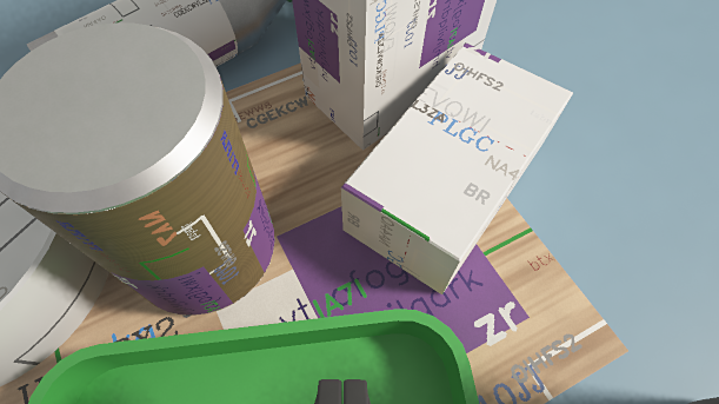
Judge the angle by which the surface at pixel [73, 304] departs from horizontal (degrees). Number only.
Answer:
81
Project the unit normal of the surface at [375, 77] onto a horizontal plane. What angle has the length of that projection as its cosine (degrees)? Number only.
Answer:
0
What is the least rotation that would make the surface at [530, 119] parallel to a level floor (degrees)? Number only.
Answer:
0
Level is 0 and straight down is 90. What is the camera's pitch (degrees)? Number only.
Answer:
60
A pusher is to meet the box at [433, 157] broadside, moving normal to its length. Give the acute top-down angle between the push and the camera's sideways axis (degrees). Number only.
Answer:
35
